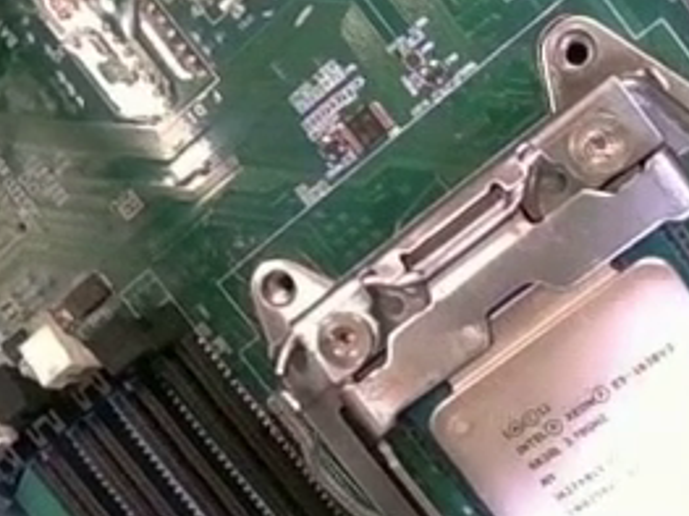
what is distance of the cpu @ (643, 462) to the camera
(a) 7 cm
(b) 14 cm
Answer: (b) 14 cm
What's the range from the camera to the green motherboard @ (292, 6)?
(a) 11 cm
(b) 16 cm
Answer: (b) 16 cm
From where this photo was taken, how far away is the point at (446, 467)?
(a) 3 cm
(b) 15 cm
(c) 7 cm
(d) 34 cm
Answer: (b) 15 cm
